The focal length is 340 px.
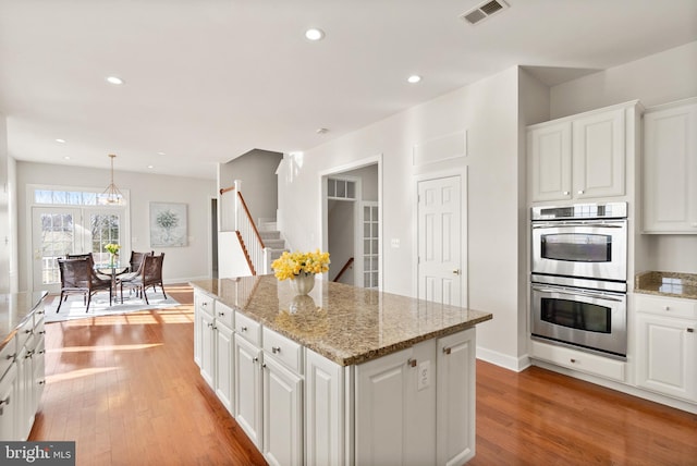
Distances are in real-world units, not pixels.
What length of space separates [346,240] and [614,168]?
16.4 feet

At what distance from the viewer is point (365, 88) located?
3.77m

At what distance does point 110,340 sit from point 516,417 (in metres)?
4.72

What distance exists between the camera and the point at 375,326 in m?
1.74

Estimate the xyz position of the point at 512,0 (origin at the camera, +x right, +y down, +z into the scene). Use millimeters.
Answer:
(1122, -1592, 2328)

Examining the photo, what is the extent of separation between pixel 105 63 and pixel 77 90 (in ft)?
3.01

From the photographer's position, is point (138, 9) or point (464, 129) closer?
point (138, 9)

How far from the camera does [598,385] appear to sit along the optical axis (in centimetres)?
301

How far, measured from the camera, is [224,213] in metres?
6.99

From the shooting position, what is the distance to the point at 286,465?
5.61 feet

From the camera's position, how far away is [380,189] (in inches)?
189

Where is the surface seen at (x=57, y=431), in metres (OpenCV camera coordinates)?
(-2.04, 1.39, 2.38)

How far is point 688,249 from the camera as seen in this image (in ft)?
9.62

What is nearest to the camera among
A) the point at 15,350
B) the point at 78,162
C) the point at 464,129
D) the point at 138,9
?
the point at 15,350

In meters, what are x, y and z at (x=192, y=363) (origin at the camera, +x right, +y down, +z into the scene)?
(-1.65, 1.38, 3.60)

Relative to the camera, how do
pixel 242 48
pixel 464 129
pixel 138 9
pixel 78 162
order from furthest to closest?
pixel 78 162, pixel 464 129, pixel 242 48, pixel 138 9

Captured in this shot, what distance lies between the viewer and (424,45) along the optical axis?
288cm

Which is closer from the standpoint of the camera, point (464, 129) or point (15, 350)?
point (15, 350)

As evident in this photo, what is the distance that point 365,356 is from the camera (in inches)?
53.5

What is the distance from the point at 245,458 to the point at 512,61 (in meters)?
3.86

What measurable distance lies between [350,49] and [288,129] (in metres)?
2.44

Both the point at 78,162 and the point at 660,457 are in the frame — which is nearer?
the point at 660,457

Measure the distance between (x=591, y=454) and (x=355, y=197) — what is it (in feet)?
17.7
